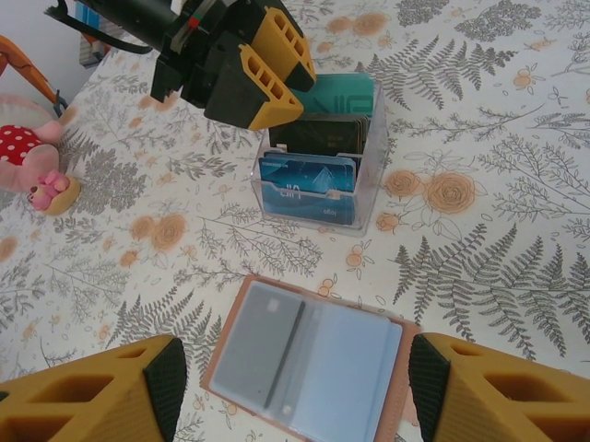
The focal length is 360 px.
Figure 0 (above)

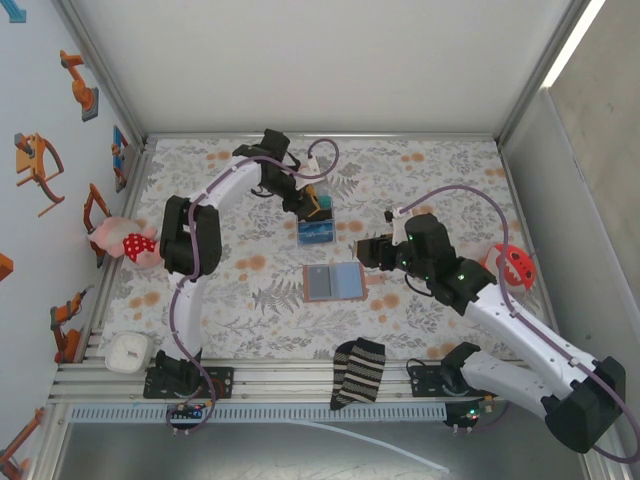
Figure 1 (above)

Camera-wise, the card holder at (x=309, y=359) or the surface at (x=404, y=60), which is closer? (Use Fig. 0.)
card holder at (x=309, y=359)

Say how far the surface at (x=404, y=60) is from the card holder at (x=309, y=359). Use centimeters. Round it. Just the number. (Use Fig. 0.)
32

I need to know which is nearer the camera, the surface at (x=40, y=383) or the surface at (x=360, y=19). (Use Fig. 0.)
surface at (x=40, y=383)

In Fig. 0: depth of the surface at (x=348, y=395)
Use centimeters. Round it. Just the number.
26

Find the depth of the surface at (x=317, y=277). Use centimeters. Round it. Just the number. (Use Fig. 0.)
32

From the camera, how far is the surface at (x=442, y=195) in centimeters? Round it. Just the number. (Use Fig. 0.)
31

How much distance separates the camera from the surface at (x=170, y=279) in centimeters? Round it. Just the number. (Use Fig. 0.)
38

